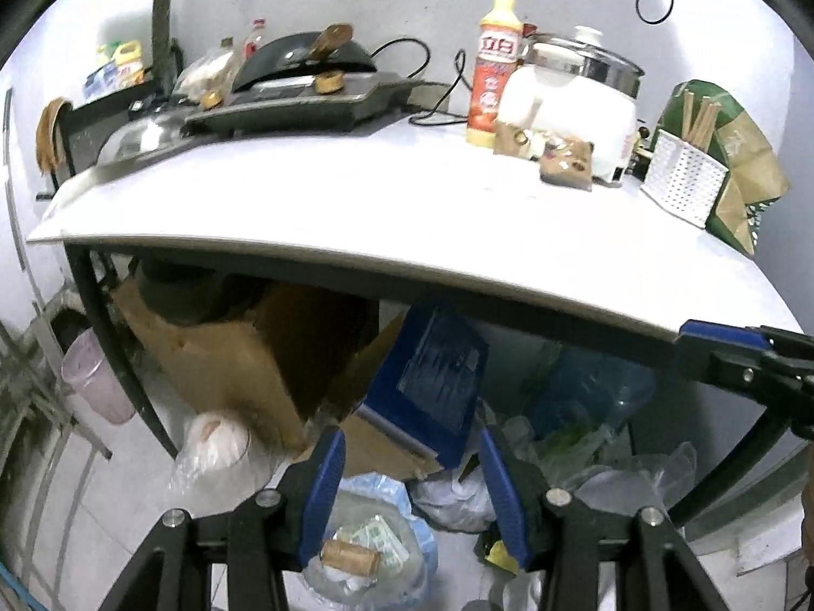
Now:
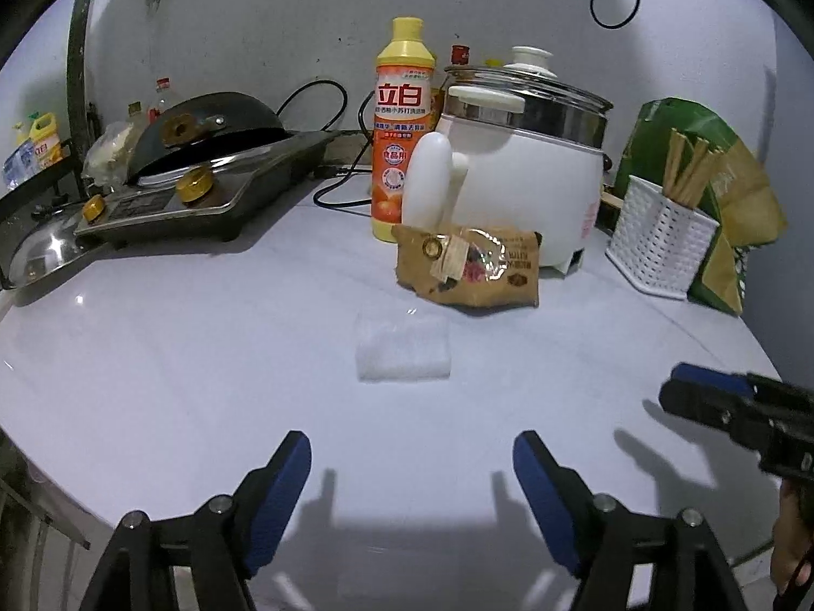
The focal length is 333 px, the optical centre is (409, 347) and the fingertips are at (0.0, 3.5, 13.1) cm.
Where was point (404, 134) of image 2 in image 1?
[499, 71]
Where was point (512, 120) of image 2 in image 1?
[574, 70]
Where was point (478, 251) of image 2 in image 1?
[552, 144]
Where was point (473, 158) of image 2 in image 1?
[548, 90]
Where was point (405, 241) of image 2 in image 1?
[501, 132]
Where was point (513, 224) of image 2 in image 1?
[574, 135]
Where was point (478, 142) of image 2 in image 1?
[551, 81]
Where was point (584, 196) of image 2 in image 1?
[623, 127]
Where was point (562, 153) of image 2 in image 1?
[608, 95]
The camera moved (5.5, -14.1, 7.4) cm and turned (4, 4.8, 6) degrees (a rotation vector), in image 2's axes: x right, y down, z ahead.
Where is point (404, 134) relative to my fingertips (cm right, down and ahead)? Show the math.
Match in image 1: (499, 71)
Lens distortion: too large to triangulate
Estimated depth ~ 25.3 cm
Right of the camera ~ -0.5 cm
Down from the camera ~ -19.0 cm
From the fingertips = (right, down, depth) - fingertips = (-0.5, -19.0, 25.3) - (0.0, 3.5, 13.1) = (-0.5, -22.5, 12.2) cm
Would the fingertips close on that exact spot? no
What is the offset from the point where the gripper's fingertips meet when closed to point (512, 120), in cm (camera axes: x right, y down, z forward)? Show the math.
Match in image 1: (574, 70)
Lens distortion: too large to triangulate
Estimated depth ~ 20.9 cm
Right of the camera ~ 8.1 cm
Down from the camera ~ -18.0 cm
From the fingertips = (right, down, depth) - fingertips = (8.1, -18.0, 20.9) - (0.0, 3.5, 13.1) = (8.1, -21.5, 7.8) cm
Would the fingertips close on that exact spot? no
